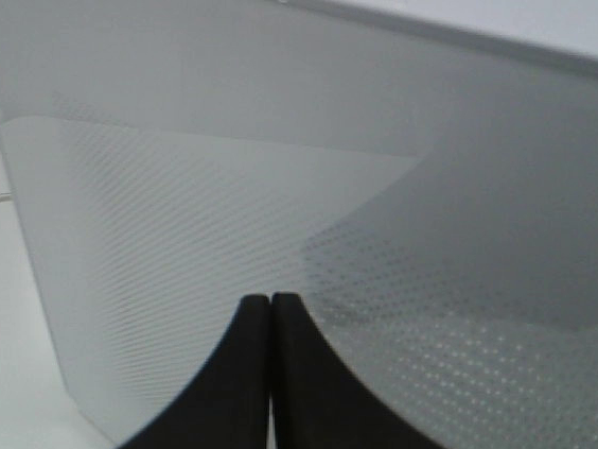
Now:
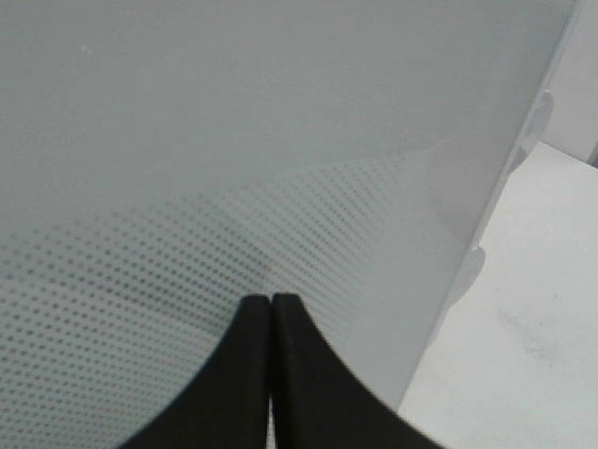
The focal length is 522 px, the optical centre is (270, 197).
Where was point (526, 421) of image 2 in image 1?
out of view
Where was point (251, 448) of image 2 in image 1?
on the gripper
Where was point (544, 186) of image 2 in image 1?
out of view
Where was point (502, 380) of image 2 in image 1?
out of view
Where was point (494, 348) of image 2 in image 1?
out of view
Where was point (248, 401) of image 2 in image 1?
on the gripper
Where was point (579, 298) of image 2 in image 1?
out of view
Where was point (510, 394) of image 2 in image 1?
out of view
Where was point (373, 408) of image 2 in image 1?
on the gripper
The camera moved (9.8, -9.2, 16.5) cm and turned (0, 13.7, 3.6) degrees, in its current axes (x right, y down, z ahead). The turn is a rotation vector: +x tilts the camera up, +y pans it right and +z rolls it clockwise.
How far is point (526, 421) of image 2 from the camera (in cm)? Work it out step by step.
Match in image 1: out of view, so can't triangulate
Depth ≈ 31.6 cm
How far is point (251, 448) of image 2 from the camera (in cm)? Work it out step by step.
Match in image 1: it moves with the camera, so can't triangulate
Depth ≈ 6.3 cm
